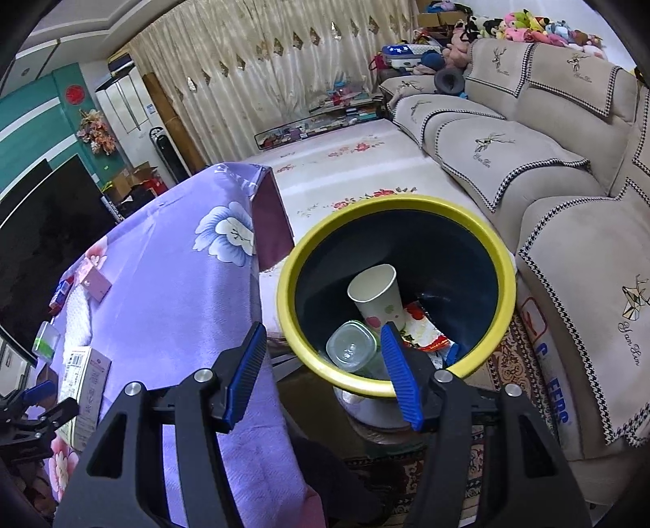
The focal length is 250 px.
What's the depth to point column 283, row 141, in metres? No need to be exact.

The depth is 2.18 m.

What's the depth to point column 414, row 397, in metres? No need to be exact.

The depth is 0.07 m.

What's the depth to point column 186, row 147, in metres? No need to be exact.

The depth is 2.23 m.

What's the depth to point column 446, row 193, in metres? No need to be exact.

The depth is 1.01 m.

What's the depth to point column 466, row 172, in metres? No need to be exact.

The depth is 0.83 m.

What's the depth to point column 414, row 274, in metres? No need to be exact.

The depth is 0.34 m.

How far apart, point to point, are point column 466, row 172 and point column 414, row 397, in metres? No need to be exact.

It comes to 1.03 m.

